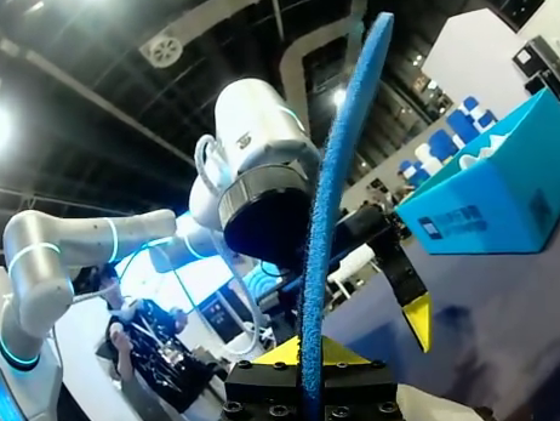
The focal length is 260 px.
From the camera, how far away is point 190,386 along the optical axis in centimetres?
110.7

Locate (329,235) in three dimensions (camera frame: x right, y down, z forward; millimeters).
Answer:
(15, 8, 76)

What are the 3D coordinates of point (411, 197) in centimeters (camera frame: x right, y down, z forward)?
(31.2, -3.9, 55.4)

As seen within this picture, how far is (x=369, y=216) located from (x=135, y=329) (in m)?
1.539

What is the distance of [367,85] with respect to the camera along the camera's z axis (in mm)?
73

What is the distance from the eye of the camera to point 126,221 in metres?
0.538

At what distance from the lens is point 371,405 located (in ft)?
0.189

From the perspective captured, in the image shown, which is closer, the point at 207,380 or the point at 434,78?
the point at 207,380

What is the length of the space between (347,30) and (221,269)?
18.681 feet

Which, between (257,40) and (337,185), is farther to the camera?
(257,40)

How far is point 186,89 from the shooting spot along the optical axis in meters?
4.288

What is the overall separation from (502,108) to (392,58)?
10.616 feet

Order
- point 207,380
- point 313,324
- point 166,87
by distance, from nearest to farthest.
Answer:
point 313,324 < point 207,380 < point 166,87

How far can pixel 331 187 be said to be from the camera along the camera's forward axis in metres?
0.075

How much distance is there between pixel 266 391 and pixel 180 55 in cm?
497.5

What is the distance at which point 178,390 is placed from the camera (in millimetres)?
1068

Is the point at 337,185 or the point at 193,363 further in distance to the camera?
the point at 193,363

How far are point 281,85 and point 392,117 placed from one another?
3.240m

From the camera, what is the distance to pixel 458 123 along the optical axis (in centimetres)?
285.5

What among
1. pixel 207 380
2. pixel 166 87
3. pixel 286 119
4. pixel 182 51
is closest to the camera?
pixel 286 119

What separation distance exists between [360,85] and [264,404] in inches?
4.23

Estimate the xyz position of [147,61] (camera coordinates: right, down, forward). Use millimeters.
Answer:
(-2363, -2640, 3450)

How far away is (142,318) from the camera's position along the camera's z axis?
1.263 m
